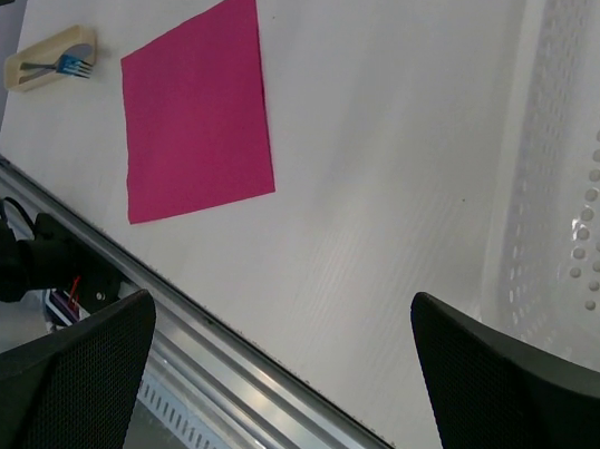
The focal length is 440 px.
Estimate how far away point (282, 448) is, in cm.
38.9
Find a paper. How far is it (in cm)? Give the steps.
Location: (193, 89)
Edges: (183, 24), (202, 209)
Apparent span = √((202 - 183)² + (209 - 24)²) = 186 px
True span ≈ 19.9 cm
Distance = focal length · true span / apparent span = 440 · 19.9 / 186 = 47.1 cm
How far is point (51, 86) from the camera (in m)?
0.60
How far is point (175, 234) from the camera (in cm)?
46.5
